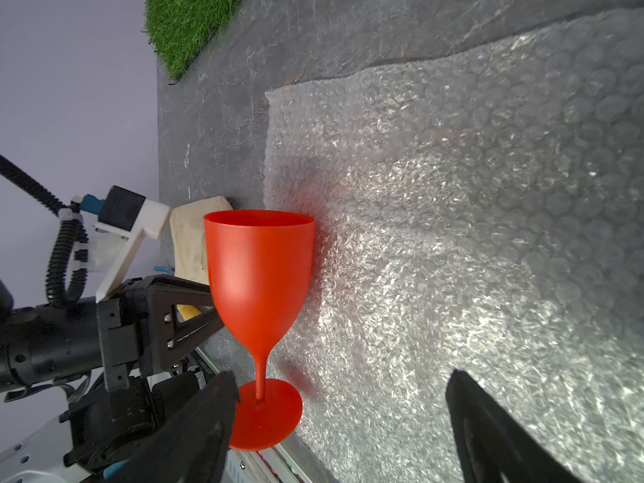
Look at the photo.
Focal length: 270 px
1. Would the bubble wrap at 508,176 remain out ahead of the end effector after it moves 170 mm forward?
No.
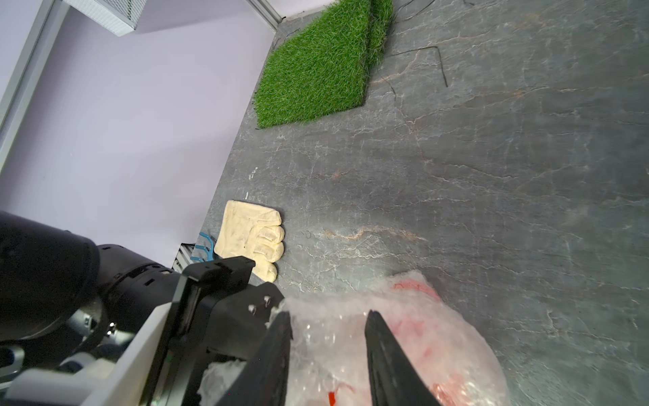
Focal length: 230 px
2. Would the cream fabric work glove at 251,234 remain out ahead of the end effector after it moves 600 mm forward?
No.
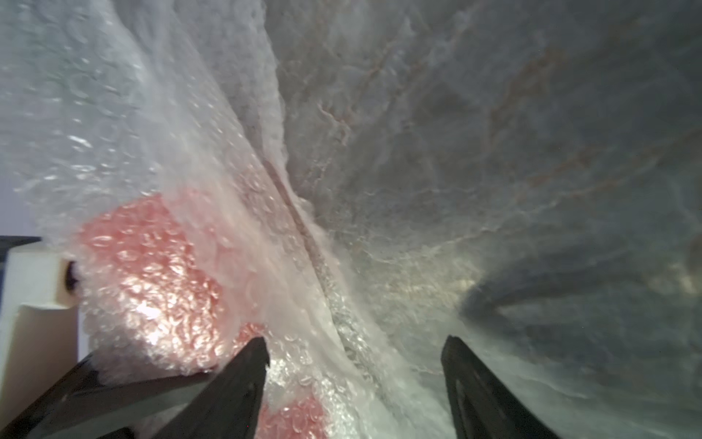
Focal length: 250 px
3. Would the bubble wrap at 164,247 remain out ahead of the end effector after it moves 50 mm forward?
No.
